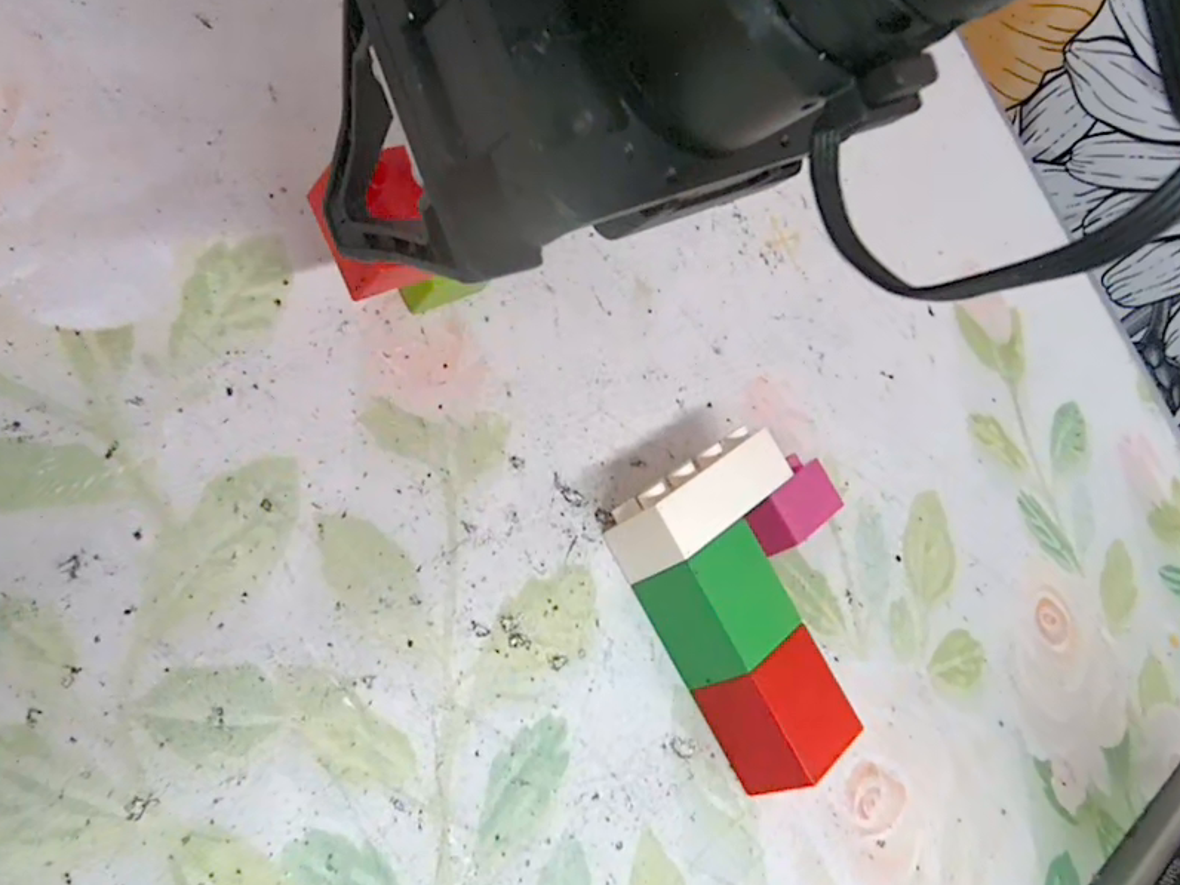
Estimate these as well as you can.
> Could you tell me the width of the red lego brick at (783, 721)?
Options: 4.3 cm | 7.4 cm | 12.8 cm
4.3 cm
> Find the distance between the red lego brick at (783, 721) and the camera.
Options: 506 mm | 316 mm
316 mm
